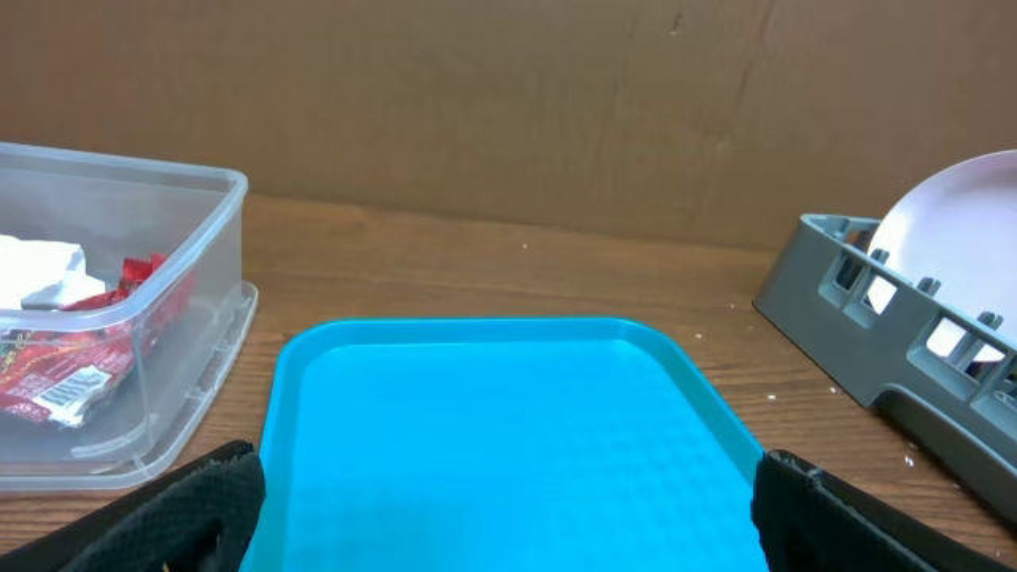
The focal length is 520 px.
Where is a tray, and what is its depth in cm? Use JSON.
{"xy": [528, 444], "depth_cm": 32.3}
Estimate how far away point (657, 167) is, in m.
0.61
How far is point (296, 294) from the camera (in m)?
0.42
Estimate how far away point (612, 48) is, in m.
0.54
